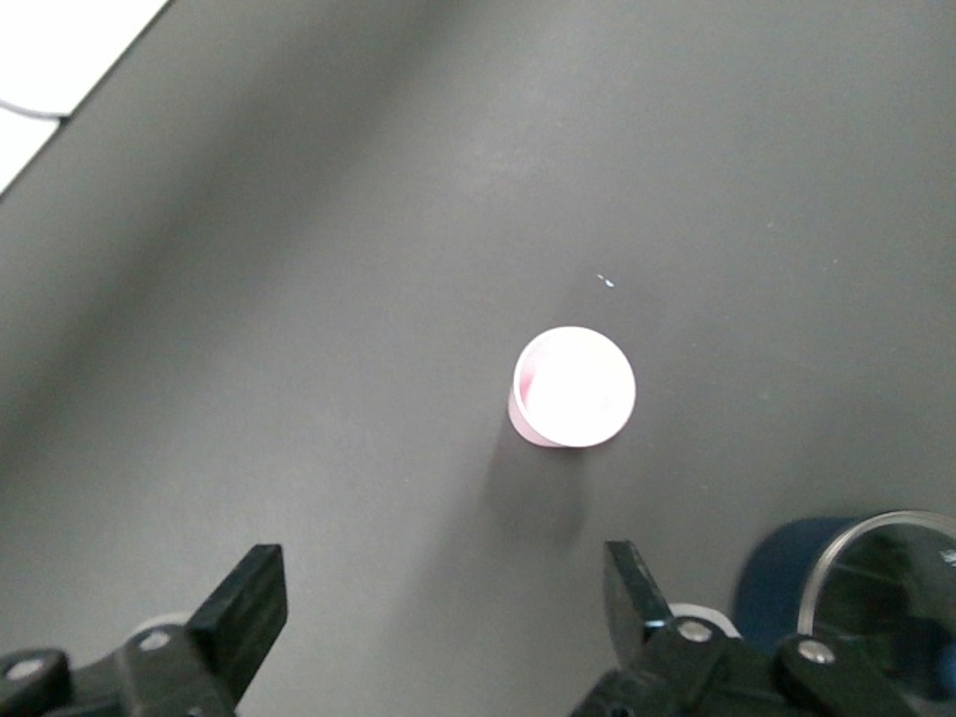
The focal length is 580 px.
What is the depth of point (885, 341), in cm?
49.2
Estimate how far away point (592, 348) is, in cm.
37.8
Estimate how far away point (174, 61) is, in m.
0.469
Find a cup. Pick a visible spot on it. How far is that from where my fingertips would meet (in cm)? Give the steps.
Where the fingertips would meet: at (446, 583), depth ≈ 16.4 cm
Cup: at (572, 387), depth ≈ 39.1 cm
Ahead = object depth - fingertip depth = 39.1 - 16.4 = 22.7 cm
Right of the fingertips ≈ 7.1 cm
Down from the fingertips ≈ -4.7 cm
Total distance = √(ahead² + right² + down²) = √(22.7² + 7.1² + (-4.7)²) = 24.2 cm
